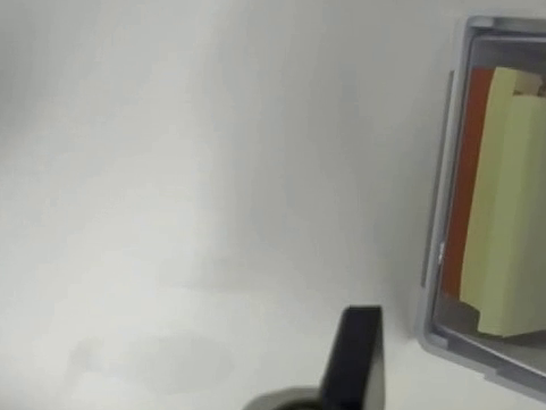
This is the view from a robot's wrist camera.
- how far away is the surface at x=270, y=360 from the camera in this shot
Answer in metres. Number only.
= 0.248
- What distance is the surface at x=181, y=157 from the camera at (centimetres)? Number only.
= 21.8
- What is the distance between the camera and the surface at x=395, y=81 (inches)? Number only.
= 10.1
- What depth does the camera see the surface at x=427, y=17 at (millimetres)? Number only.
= 261
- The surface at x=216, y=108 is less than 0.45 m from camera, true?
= yes
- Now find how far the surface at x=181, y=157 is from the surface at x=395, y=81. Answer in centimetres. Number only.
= 7.6
